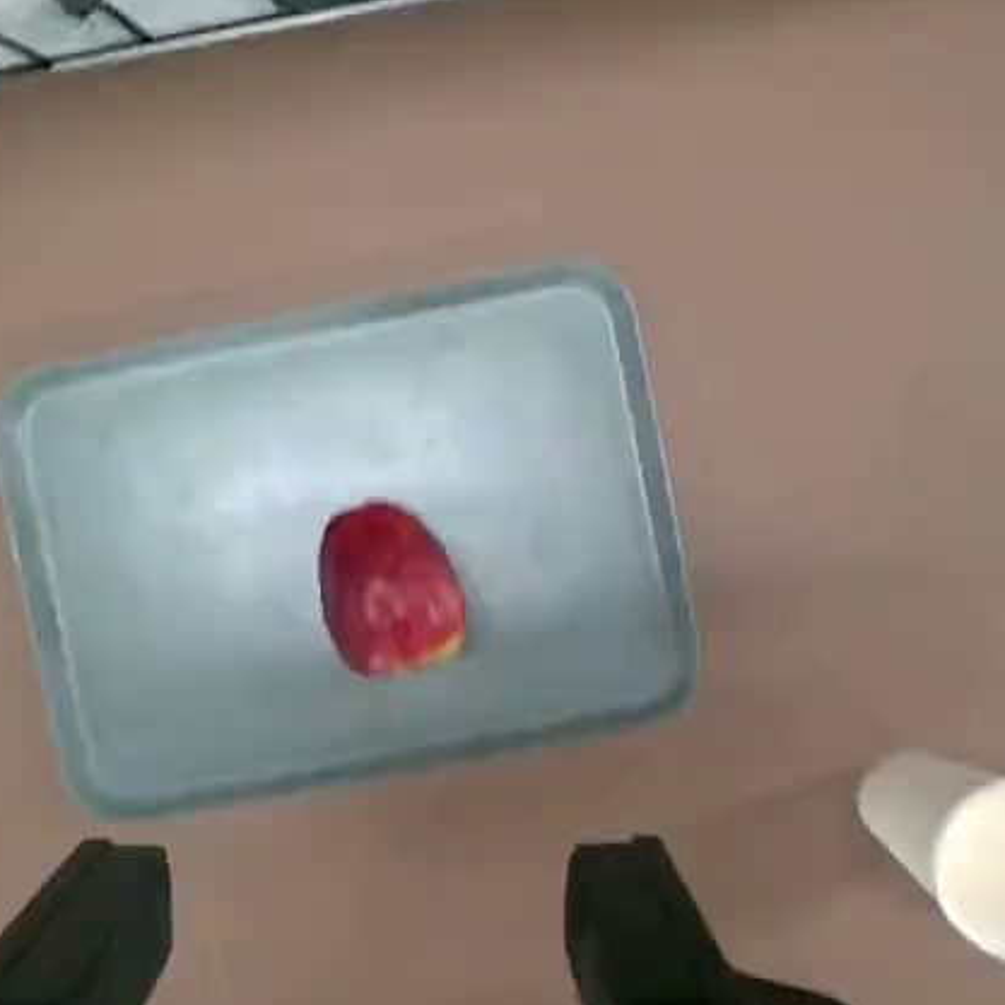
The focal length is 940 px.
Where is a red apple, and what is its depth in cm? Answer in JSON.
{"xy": [391, 591], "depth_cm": 43.8}
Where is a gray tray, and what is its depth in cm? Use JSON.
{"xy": [172, 471], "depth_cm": 50.6}
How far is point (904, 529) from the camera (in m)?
0.502
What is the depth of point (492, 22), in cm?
49.6
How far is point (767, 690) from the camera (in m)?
0.506
